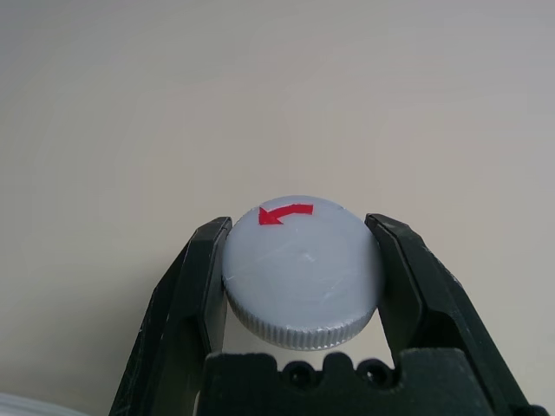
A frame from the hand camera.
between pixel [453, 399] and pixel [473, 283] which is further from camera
That would be pixel [473, 283].
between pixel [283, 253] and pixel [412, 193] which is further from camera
That would be pixel [412, 193].
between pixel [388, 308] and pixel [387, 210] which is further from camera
That would be pixel [387, 210].
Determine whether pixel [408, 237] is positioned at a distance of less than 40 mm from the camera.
No
